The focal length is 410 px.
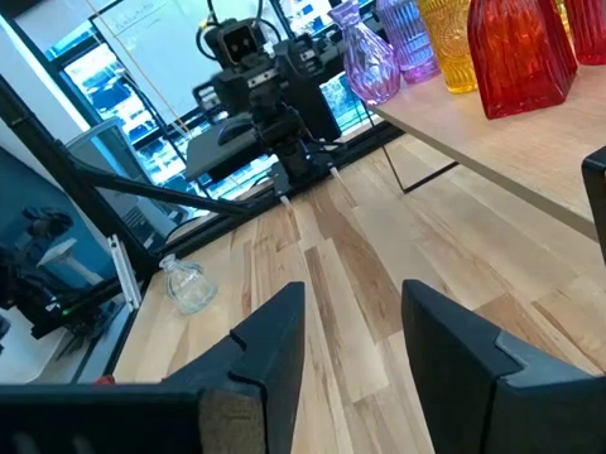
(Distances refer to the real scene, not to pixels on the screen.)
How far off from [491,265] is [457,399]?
347 millimetres

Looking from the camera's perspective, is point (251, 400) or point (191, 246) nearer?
point (251, 400)

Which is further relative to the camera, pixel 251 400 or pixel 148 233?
pixel 148 233

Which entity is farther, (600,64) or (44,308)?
(44,308)

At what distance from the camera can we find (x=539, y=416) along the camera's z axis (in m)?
0.050

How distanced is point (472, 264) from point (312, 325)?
7.07 inches

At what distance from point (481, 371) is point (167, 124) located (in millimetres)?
3537

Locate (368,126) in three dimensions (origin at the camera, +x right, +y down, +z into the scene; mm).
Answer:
(137, -210, 854)

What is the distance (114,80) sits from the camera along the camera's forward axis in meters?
3.148

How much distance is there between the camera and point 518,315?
1.061ft

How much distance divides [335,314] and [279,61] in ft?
1.130

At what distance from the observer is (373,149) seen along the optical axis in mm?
776

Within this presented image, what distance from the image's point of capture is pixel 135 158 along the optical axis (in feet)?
6.617

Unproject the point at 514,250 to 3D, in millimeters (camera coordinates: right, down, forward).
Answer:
(203, 22, 384)

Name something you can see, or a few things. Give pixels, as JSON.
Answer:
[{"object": "clear vase", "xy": [188, 289]}]

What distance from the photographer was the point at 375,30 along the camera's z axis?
1.499 ft

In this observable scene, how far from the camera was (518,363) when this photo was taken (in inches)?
2.44

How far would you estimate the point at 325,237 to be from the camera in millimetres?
592
